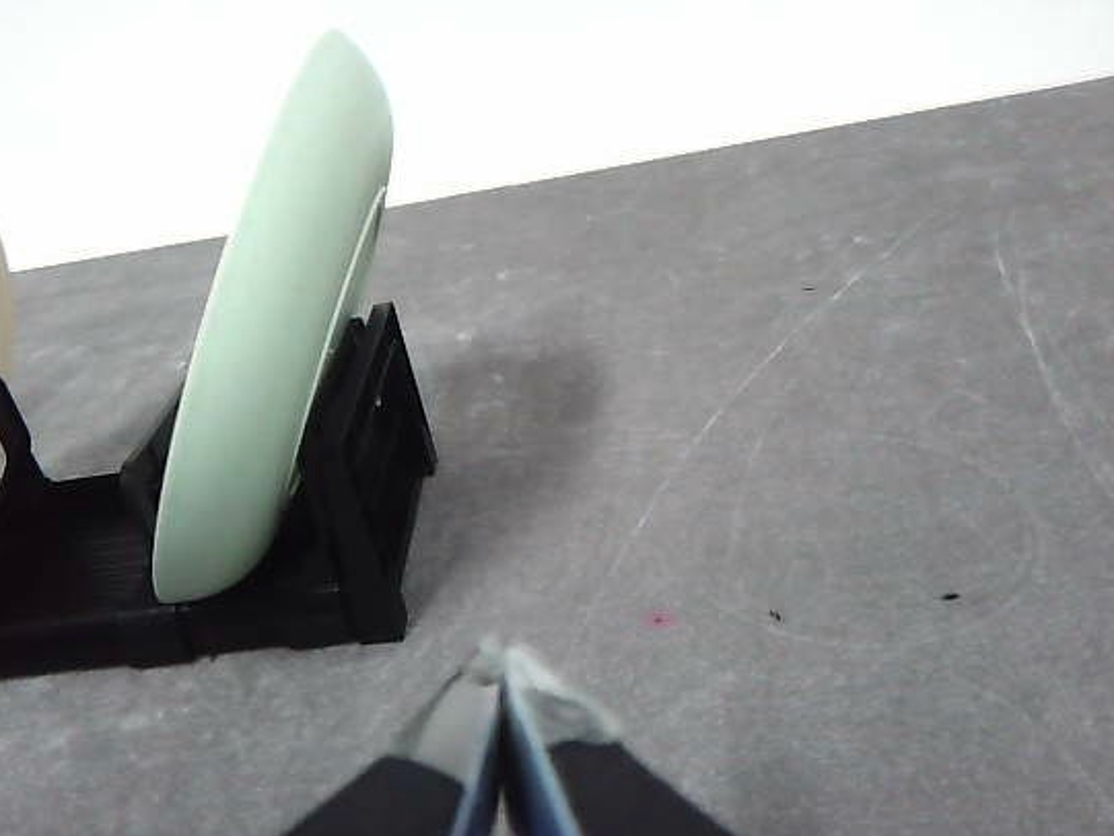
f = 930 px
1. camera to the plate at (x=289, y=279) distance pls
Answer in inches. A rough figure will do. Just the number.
9
